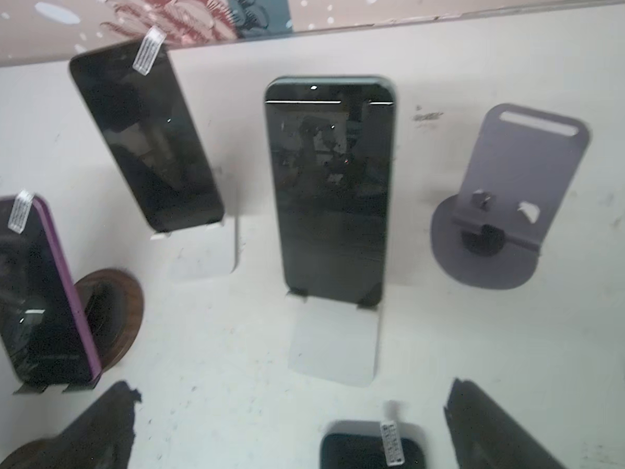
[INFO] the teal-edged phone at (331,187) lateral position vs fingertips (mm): right by 21
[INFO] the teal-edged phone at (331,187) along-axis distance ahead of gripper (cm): 13
